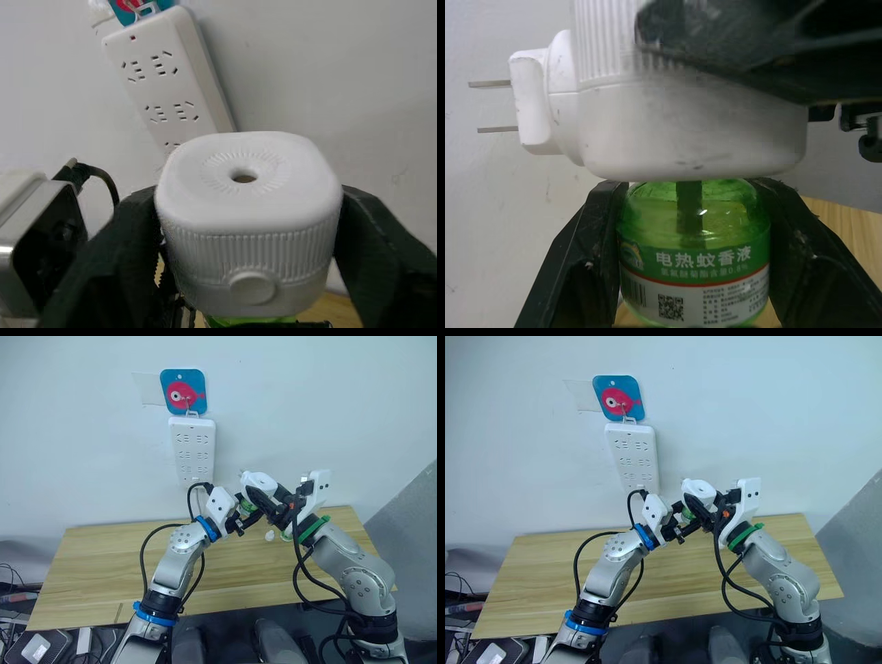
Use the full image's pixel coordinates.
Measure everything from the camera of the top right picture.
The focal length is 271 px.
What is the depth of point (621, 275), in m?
0.07
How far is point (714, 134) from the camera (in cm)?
5.0
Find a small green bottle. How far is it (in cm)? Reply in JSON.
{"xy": [694, 259], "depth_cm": 5.8}
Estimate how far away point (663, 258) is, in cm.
5.9
